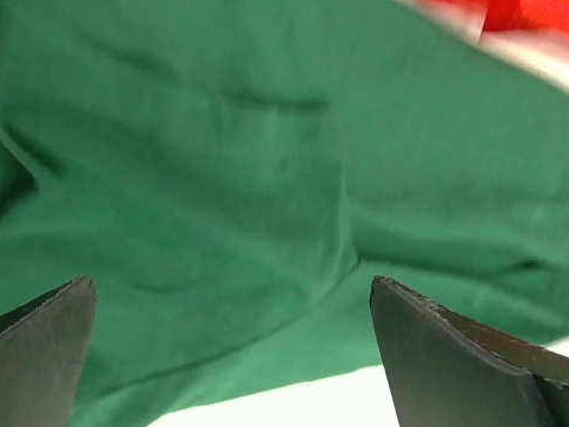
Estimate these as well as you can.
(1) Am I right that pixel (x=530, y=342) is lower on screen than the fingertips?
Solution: yes
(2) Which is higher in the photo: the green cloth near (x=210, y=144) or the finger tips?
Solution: the green cloth near (x=210, y=144)
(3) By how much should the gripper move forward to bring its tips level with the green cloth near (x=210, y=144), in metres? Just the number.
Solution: 0.090
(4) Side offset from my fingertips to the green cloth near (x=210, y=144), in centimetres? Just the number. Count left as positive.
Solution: +1.1
